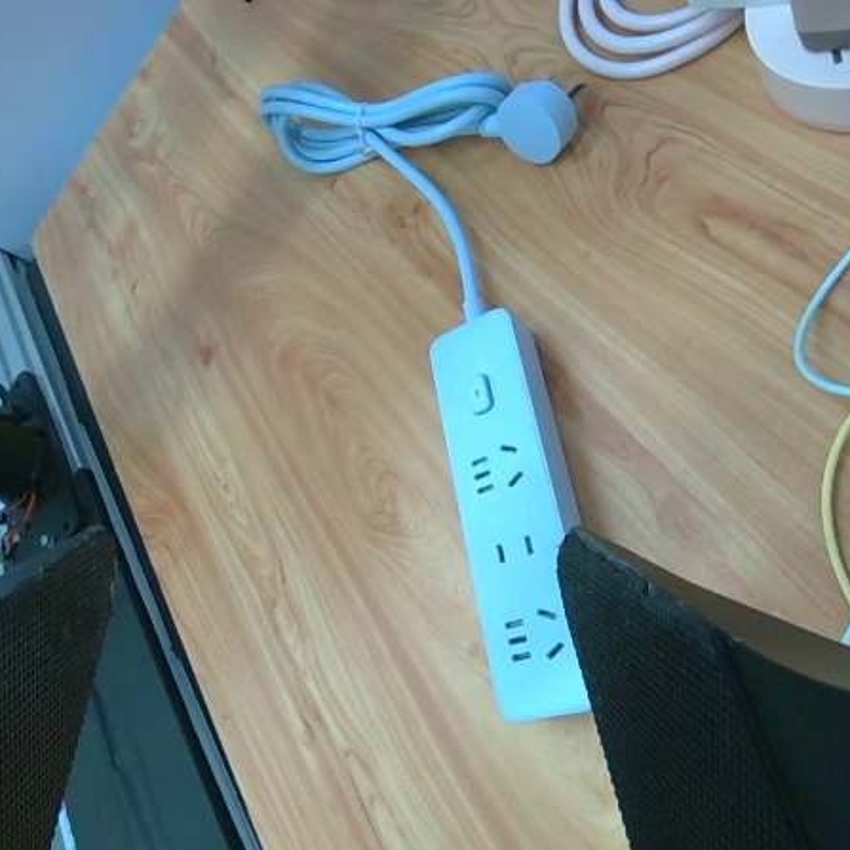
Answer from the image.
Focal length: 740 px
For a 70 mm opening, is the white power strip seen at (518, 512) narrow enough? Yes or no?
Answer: yes
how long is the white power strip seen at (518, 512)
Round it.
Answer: Best guess, 17 cm.
